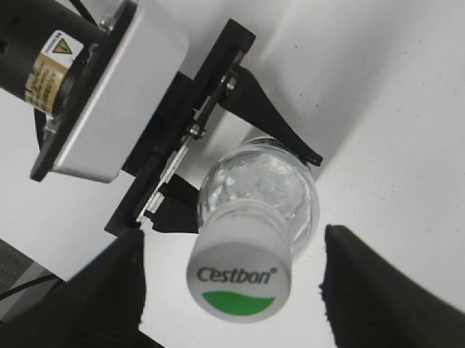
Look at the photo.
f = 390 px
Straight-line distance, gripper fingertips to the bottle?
I'd put it at 2.0 centimeters.
